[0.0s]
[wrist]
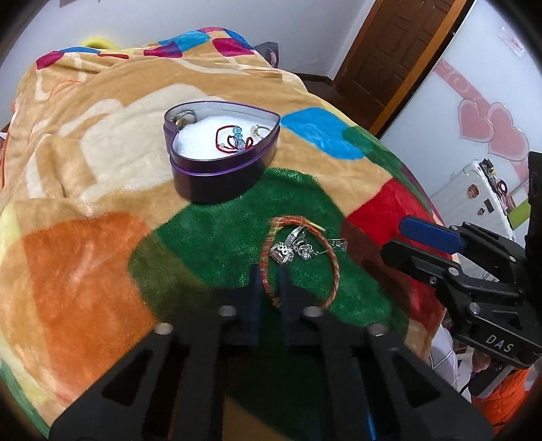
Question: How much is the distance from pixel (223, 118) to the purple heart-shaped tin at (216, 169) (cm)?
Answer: 8.4 centimeters

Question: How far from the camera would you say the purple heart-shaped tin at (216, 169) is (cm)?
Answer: 12.0 centimeters

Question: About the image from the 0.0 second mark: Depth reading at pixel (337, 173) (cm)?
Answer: 18.5 centimeters

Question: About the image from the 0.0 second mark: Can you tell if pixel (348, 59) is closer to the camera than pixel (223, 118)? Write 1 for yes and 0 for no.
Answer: 0

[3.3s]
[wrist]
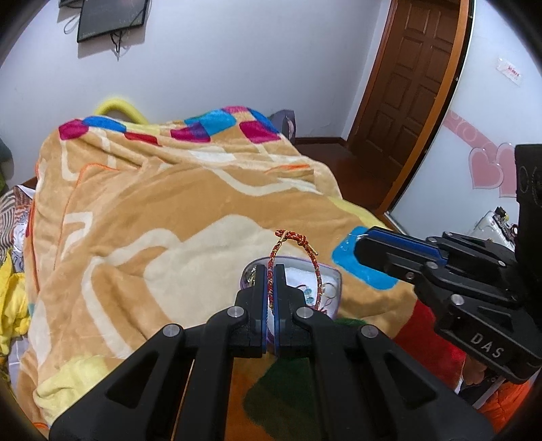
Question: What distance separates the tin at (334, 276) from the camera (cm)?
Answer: 20.1 centimeters

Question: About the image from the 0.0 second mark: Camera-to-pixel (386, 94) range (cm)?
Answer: 133.0 centimeters

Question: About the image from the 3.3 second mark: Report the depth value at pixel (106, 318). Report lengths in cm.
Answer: 13.6 centimeters

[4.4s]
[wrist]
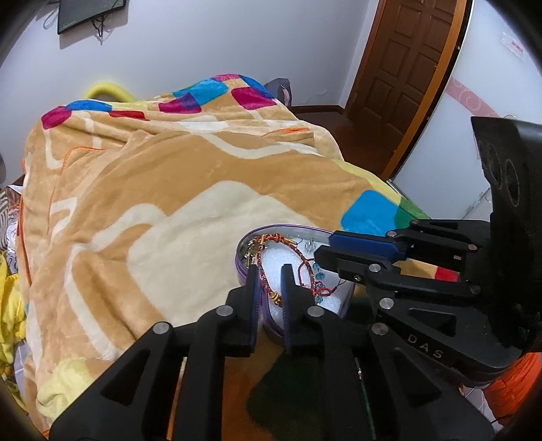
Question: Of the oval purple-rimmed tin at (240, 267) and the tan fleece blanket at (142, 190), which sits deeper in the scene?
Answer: the tan fleece blanket

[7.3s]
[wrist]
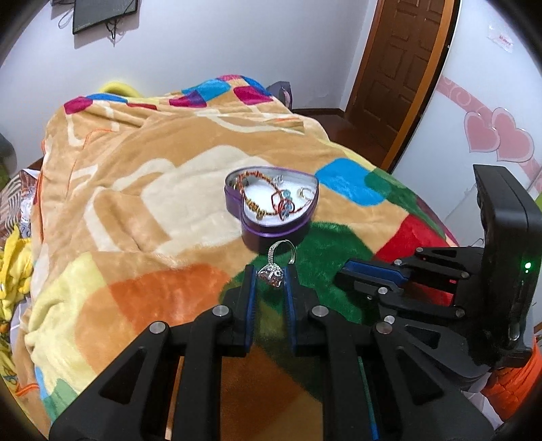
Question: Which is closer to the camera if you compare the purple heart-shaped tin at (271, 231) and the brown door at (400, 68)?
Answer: the purple heart-shaped tin

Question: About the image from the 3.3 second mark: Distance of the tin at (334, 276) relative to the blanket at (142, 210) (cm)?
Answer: 24.4 centimeters

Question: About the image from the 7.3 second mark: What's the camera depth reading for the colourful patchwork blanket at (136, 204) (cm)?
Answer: 20.2 centimeters

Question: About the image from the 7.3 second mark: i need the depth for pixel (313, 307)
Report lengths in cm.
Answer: 7.9 centimeters

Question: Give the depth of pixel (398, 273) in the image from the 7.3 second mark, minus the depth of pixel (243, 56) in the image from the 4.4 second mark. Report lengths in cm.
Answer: -90.8 centimeters

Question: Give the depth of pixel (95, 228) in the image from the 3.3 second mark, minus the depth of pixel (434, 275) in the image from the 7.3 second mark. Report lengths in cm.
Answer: 8.8 centimeters

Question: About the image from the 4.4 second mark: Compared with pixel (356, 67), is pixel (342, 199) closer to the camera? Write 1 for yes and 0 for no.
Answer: 1

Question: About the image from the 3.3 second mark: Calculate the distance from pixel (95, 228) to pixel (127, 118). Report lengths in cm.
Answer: 111.1 centimeters

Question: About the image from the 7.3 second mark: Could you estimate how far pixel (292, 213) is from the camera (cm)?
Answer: 18.7 centimeters

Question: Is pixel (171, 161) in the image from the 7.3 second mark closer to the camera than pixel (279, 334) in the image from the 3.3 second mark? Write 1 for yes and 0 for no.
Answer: 0

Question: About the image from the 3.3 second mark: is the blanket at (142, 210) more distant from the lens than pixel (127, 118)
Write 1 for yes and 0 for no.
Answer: 0

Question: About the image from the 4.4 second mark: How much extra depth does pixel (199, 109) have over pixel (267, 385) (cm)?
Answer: 39.8 centimeters

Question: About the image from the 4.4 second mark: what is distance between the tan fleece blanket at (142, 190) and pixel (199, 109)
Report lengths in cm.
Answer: 42.9 centimeters

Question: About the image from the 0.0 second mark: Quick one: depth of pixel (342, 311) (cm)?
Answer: 11.6 centimeters

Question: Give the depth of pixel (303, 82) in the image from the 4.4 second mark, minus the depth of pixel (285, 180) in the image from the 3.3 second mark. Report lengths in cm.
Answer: 105.3 centimeters

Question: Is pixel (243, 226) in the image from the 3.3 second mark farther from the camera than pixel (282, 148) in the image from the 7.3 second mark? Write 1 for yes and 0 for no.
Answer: 0

